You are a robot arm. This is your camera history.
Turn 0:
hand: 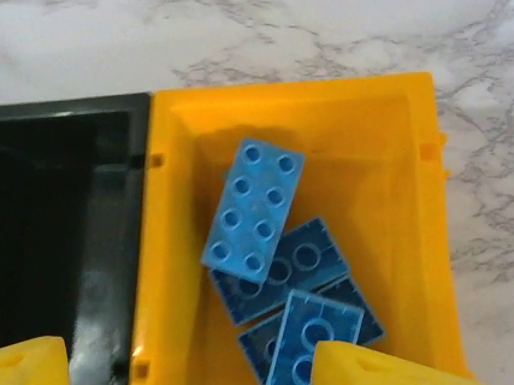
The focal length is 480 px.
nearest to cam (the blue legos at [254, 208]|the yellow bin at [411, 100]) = yellow bin
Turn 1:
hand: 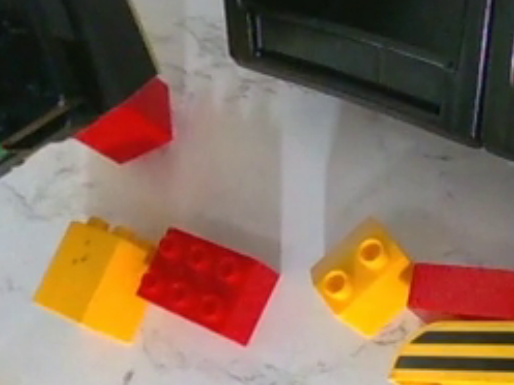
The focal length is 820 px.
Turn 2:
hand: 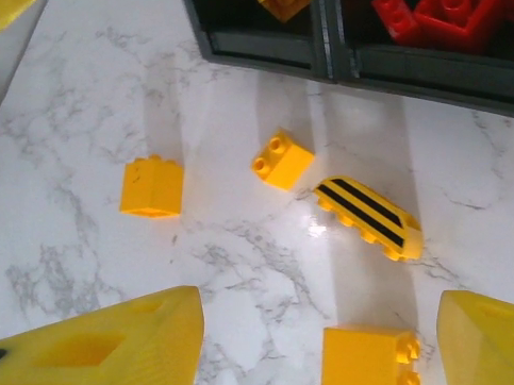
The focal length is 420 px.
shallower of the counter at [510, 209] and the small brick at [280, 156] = counter
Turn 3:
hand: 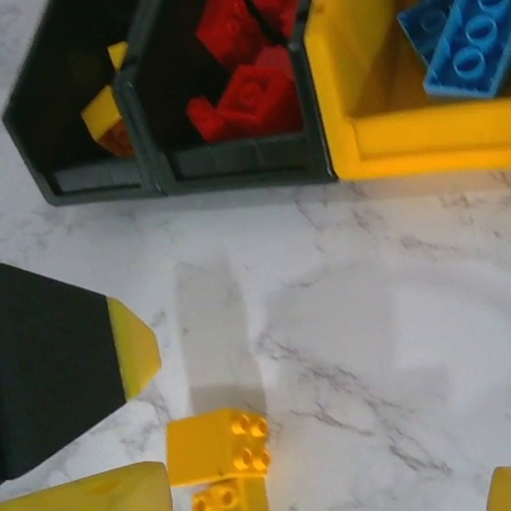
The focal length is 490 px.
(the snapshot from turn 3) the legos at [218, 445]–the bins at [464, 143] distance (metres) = 0.18
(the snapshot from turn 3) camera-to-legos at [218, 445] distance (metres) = 0.23
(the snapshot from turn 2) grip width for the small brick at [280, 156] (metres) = 0.03
